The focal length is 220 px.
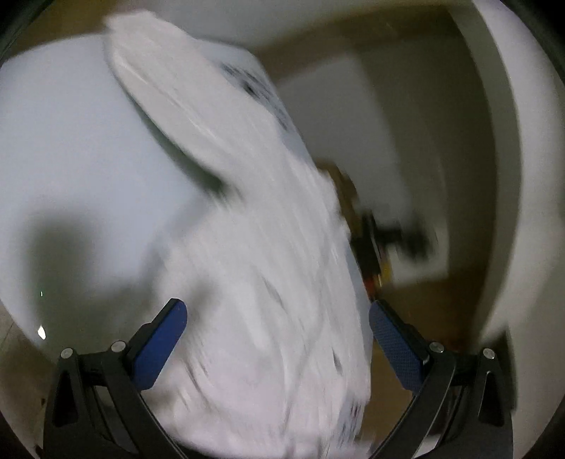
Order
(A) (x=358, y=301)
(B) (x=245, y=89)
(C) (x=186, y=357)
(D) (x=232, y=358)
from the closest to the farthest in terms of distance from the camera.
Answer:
1. (C) (x=186, y=357)
2. (D) (x=232, y=358)
3. (B) (x=245, y=89)
4. (A) (x=358, y=301)

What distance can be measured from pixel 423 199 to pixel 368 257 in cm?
82.5

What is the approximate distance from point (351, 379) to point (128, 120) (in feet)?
2.375

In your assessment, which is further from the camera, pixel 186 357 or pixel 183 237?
pixel 183 237

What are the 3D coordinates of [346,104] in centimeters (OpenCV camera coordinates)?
(57.2, -112.4, 157.1)

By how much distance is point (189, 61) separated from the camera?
25.8 cm

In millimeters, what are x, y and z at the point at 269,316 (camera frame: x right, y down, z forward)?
(-13, 108, 276)

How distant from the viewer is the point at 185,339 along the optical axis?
0.538 feet

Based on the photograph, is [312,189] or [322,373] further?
[312,189]

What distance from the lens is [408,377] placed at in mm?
60

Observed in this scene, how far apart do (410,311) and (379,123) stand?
203.1 cm

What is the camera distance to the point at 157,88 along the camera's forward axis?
0.656 feet

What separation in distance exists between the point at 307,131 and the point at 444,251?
200.6 centimetres

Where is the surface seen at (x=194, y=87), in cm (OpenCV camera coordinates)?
(-13.3, -23.0, 26.5)

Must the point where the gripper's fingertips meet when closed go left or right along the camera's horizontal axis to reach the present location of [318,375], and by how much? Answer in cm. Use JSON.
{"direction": "right", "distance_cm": 7.5}

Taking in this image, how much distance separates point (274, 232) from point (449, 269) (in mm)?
2735

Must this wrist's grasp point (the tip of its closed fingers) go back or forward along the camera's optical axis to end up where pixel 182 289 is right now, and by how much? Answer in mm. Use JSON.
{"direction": "forward", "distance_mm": 53}

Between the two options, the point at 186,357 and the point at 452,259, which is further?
the point at 452,259

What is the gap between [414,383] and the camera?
55 mm

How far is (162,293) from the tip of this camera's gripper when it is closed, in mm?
112

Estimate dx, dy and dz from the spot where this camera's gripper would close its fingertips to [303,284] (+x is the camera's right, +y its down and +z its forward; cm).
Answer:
(4.1, 5.2, 24.6)

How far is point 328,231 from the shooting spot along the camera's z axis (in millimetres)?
572

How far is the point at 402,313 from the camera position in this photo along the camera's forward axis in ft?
6.976

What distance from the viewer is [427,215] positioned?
184.9cm

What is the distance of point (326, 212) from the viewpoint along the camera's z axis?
567mm

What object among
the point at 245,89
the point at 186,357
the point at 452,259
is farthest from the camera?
the point at 452,259

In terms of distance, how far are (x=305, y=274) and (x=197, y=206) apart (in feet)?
0.772
